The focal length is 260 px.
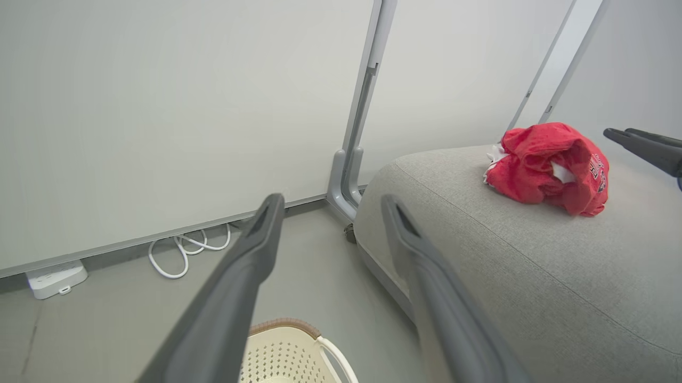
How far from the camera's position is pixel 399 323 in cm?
60.8

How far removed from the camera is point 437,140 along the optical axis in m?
1.104

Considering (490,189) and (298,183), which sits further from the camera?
(298,183)

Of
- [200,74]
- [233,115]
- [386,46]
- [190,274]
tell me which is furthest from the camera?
[386,46]

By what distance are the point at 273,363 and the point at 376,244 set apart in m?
0.301

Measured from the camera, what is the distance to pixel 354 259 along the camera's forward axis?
760 millimetres

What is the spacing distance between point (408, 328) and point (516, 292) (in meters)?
0.316

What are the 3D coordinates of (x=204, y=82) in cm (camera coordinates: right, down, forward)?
(-26.4, -19.9, 49.9)

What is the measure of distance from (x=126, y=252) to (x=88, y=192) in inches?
8.96

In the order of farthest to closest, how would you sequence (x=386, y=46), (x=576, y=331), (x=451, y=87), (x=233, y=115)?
1. (x=451, y=87)
2. (x=386, y=46)
3. (x=233, y=115)
4. (x=576, y=331)

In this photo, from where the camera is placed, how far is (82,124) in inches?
16.58

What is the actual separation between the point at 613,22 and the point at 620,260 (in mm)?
1286

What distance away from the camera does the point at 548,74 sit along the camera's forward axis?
4.140 feet

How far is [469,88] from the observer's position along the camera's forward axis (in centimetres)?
102.4

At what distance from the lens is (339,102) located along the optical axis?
71.3 cm

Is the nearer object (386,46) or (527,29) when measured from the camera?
(386,46)

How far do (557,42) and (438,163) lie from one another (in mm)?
1228

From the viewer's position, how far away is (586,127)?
45.39 inches

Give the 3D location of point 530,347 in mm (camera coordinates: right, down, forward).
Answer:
(260, 224, 340)

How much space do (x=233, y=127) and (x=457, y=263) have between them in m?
0.527

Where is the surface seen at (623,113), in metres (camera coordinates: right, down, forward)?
(1.190, -0.299, 1.023)

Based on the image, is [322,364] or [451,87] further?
[451,87]

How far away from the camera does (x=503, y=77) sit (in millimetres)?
1130
